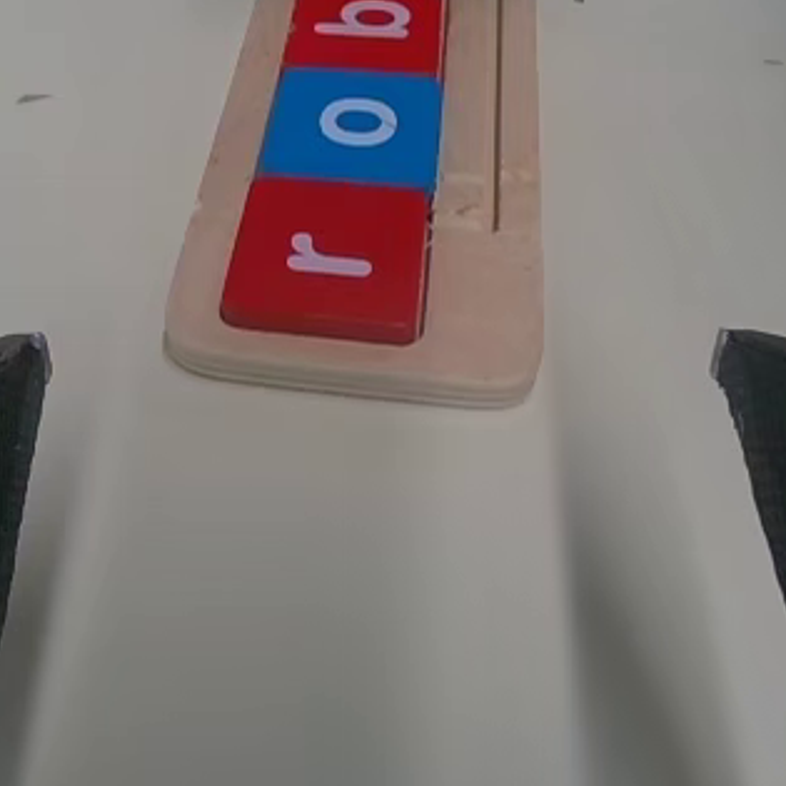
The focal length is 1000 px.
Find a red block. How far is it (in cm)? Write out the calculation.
Position in the image: (330, 258)
Edge pixels: (234, 251), (425, 269)
Size in pixels = √((425 - 234)² + (269 - 251)²) = 192 px
Real size ≈ 3.3 cm
Depth = focal length × real size / size in pixels = 1000 × 3.3 / 192 = 17.2 cm
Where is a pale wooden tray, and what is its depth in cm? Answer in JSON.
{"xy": [480, 348], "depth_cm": 16.7}
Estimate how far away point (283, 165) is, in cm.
18.6
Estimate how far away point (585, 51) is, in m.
0.222
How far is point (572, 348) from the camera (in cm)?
16.9
